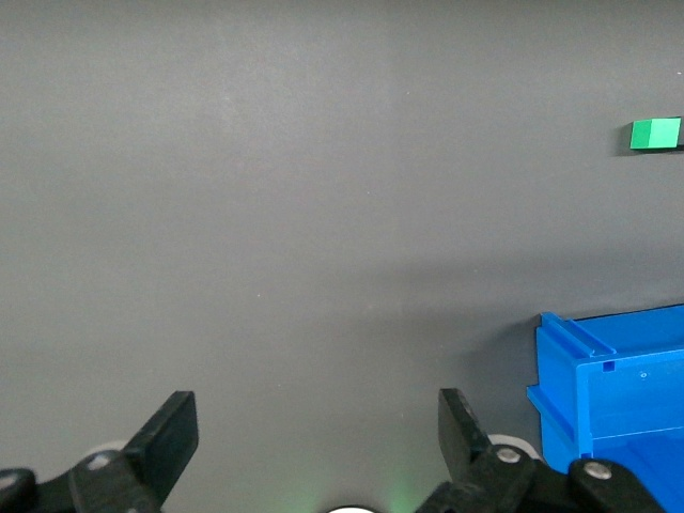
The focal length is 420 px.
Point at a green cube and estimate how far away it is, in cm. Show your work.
Position in the image: (653, 134)
Edges: (655, 118), (655, 150)
Apparent size = 150 - 118 = 32 px
Actual size ~ 4.0 cm
Distance from the camera = focal length * actual size / apparent size = 420 * 4.0 / 32 = 52.5 cm
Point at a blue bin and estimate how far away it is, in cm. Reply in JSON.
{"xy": [620, 386], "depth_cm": 61.9}
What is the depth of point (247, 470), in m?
0.65
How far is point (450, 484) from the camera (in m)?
0.09
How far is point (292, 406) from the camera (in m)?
0.63
